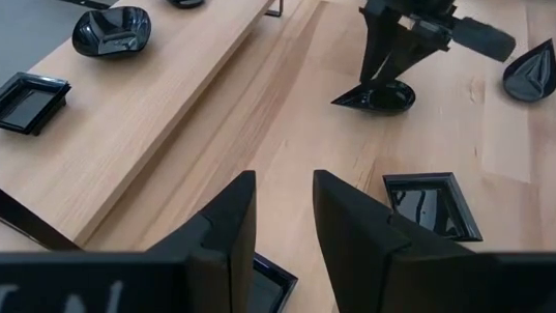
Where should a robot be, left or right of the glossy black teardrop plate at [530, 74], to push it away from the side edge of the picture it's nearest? right
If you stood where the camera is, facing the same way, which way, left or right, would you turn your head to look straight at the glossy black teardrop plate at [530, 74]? right
